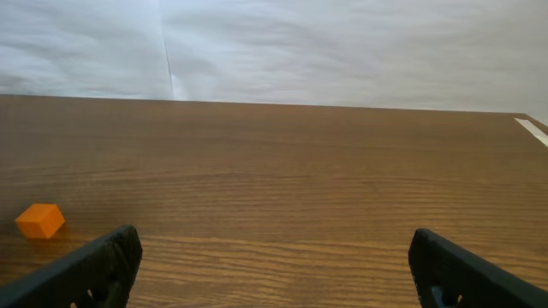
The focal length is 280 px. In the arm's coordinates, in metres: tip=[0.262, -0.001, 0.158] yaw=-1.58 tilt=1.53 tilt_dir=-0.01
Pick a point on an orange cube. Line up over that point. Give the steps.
Orange cube: at (38, 220)
Spot straight below the gripper: below the image
Gap right in the image ≈ -0.246 m
Gap up in the image ≈ 0.143 m
Image right, in the arm's axes = (cos(yaw), sin(yaw)) = (cos(-1.58), sin(-1.58)) = (-0.009, -1.000)
Image up, in the arm's axes = (-sin(yaw), cos(yaw)) = (1.000, -0.009)
Move = gap right · image right + gap up · image up = -0.246 · (-0.009, -1.000) + 0.143 · (1.000, -0.009) = (0.145, 0.245) m
New position = tip + move = (0.262, -0.001) + (0.145, 0.245) = (0.407, 0.244) m
Length of the move = √(0.145² + 0.245²) = 0.285 m
Lined up before the move (within 0.02 m)? 0.285 ≥ 0.02, so no
